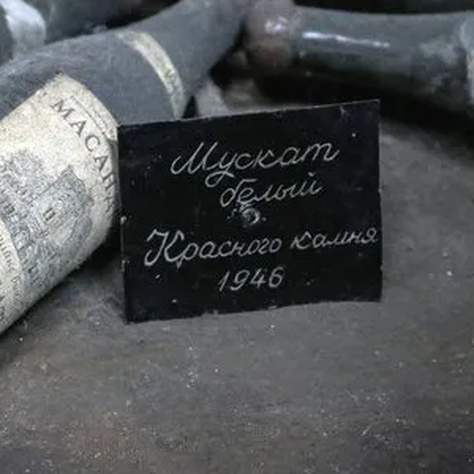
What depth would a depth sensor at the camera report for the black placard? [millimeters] 763 millimeters.
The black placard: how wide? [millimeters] 112 millimeters.
